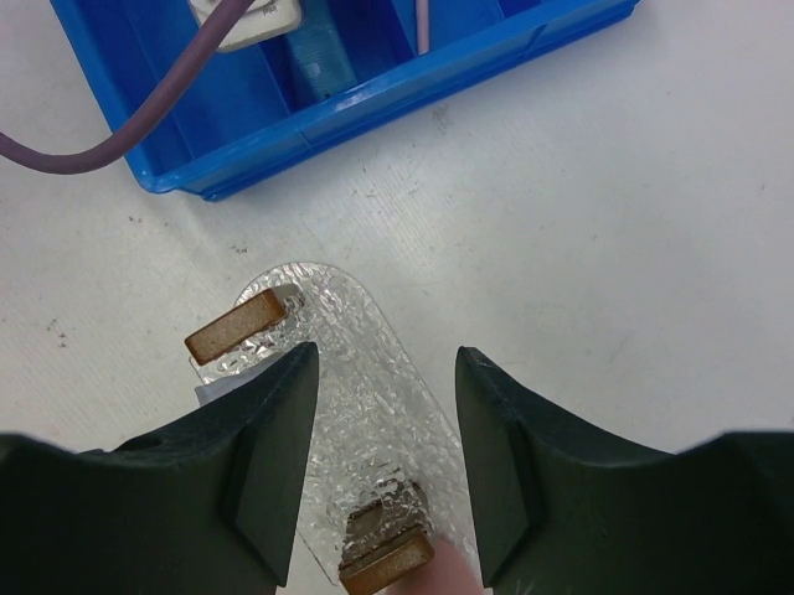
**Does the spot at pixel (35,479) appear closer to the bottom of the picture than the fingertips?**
Yes.

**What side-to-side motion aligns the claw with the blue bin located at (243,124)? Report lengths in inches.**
4.1 inches to the left, more or less.

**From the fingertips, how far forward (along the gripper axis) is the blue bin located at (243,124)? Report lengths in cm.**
About 23.5 centimetres, forward only.

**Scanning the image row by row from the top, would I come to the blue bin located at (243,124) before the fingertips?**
Yes.

